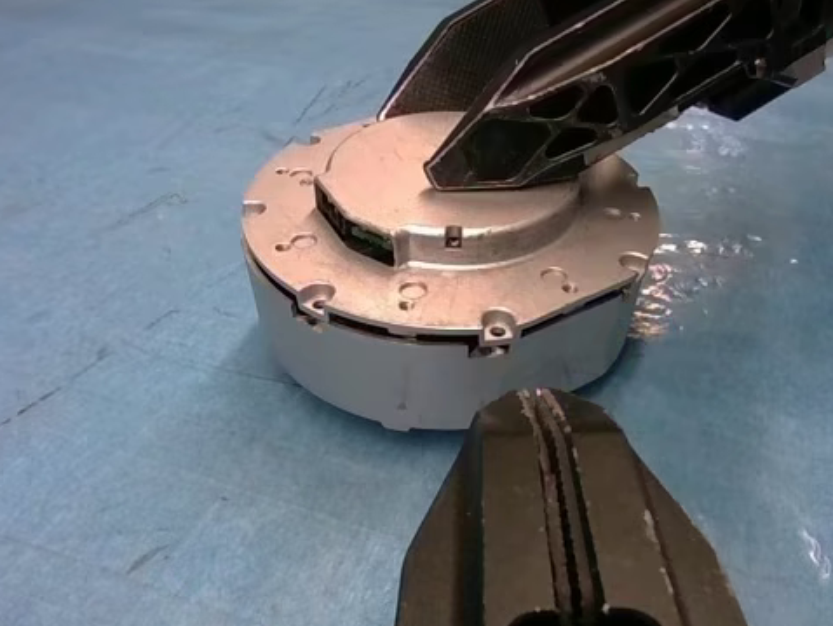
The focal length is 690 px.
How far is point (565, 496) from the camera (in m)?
0.072
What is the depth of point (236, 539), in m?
0.130
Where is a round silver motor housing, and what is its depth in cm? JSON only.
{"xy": [413, 302], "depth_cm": 12.9}
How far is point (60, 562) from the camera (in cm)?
12.5
